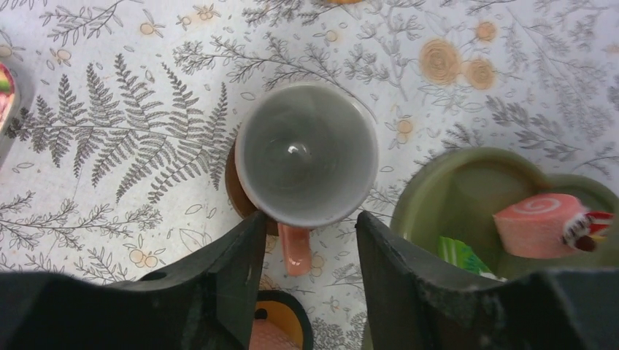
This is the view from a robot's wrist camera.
Along the tool axis, the round brown coaster seen at 239,205 sits beyond the tool tip by 5.0 centimetres.
The lateral correction needed for the round brown coaster seen at 239,205 is to the left.
Relative to the jaws, the side-to-side position of the handle seen at 293,235 is 0.9 centimetres to the left.
